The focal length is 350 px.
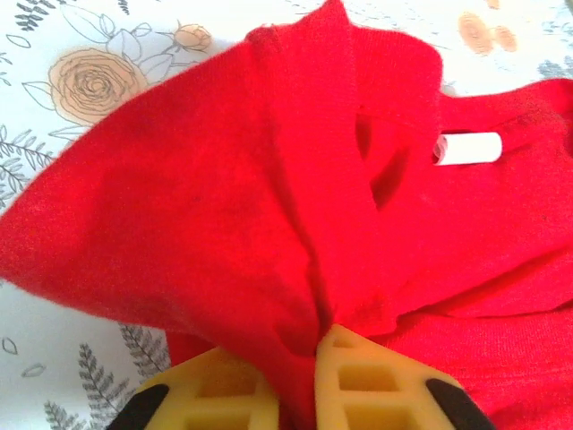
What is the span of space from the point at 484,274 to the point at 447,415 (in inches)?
3.02

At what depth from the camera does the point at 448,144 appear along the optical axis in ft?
0.383

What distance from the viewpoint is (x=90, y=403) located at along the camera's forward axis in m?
0.129

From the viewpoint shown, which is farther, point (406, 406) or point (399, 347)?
point (399, 347)

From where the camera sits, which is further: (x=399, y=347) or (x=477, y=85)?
(x=477, y=85)

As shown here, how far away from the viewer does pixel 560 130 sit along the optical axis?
0.455 ft

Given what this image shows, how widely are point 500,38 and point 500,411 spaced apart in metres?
0.311

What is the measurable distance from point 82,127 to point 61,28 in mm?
51

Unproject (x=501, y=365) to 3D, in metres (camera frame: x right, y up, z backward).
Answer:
(0.068, -0.048, -0.111)

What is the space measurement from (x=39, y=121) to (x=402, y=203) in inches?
5.95

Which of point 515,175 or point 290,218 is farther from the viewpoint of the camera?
point 515,175

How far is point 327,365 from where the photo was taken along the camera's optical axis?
6.9cm

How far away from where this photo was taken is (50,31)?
6.21 inches

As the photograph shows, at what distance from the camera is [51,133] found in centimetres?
14.7

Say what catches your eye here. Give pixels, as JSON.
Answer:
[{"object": "t-shirt", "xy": [269, 206]}]

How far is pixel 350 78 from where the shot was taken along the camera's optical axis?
0.098 m

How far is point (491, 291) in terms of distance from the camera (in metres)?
0.116

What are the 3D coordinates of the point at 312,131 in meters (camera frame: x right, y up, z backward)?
(0.006, 0.023, -0.096)
